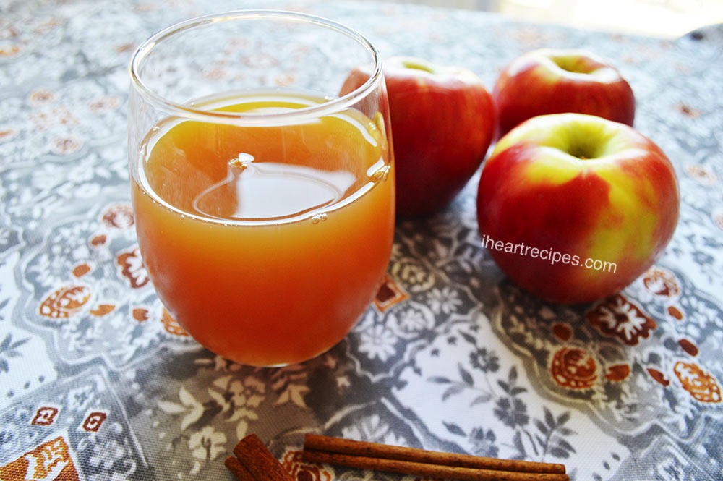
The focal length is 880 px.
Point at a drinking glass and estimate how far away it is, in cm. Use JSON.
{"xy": [261, 181], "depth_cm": 28.7}
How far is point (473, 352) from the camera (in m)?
0.333
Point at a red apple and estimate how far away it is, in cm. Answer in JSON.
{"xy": [575, 206], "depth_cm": 32.2}
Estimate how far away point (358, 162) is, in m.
0.294
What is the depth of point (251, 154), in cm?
28.7
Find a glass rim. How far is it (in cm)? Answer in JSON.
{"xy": [253, 118], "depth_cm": 25.7}
